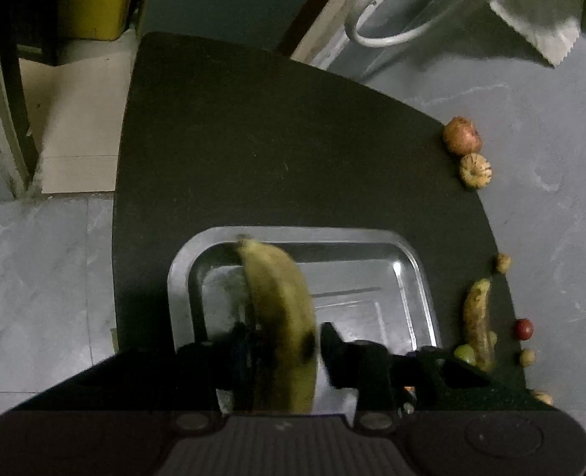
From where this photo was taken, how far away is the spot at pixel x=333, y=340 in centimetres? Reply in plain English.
Looking through the camera, the spot at pixel x=333, y=340 is about 11.4 cm away.
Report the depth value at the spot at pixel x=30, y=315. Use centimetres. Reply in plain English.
The camera is separated from the spot at pixel x=30, y=315 by 64.3 cm.
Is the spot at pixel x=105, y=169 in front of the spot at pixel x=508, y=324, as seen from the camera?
no
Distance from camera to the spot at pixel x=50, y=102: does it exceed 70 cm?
yes
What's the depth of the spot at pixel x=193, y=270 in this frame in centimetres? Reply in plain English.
From the viewpoint of this photo, the spot at pixel x=193, y=270 is 17.1 cm away.
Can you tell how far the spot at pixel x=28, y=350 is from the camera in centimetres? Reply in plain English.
The distance between the lens and the spot at pixel x=28, y=350 is 60.2 cm.
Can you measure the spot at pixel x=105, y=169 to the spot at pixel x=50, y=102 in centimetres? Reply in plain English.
The spot at pixel x=105, y=169 and the spot at pixel x=50, y=102 are 43.5 cm apart.
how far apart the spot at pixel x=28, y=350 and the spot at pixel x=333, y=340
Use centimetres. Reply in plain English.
Going straight from the spot at pixel x=28, y=350 to the spot at pixel x=333, y=340 covers 94.2 cm.
